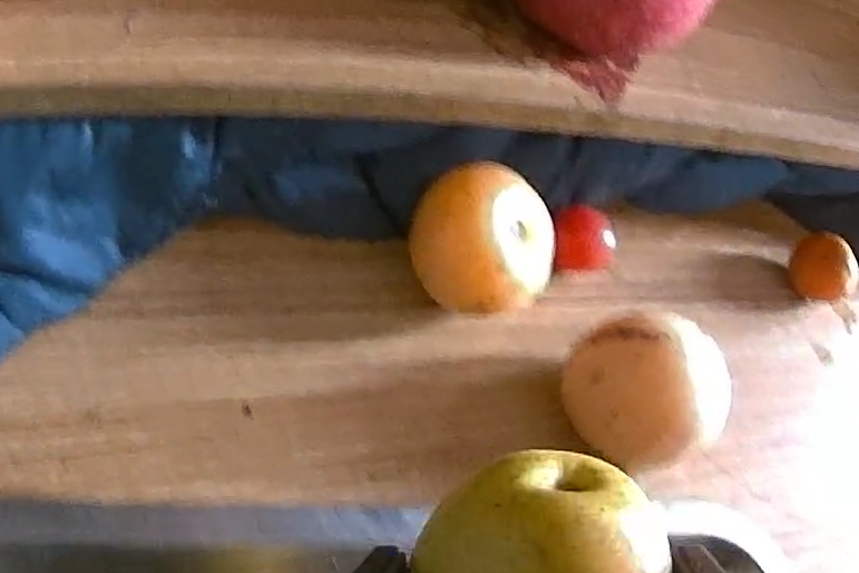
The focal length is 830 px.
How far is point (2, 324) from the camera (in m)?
0.199
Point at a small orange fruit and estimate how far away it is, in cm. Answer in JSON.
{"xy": [822, 264], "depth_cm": 33.0}
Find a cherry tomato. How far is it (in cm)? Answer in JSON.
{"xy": [582, 230], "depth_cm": 28.7}
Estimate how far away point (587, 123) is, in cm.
25.3
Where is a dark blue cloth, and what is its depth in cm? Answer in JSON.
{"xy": [12, 224], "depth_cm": 19.1}
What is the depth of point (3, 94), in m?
0.172
